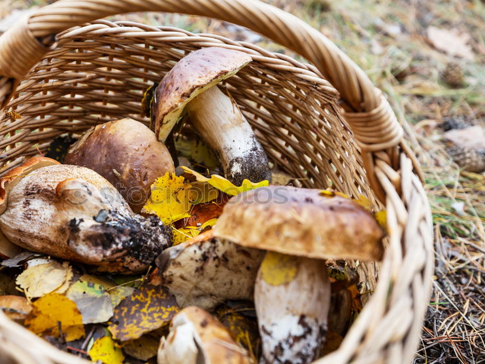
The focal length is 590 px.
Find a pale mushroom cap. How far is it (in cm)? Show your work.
Position in the image: (302, 224)
Endpoints: (222, 213), (383, 236)
Size in the image = sqrt((383 - 222)^2 + (236 - 213)^2) = 163 px
True size ≈ 8.6 cm
Distance from the camera = focal length * true size / size in the image = 590 * 8.6 / 163 = 31.1 cm
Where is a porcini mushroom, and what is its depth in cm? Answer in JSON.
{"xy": [80, 220], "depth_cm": 37.4}
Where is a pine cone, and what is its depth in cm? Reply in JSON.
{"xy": [470, 158], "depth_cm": 62.2}
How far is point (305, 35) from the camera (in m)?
0.327
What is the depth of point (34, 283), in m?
0.370
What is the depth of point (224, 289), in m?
0.369
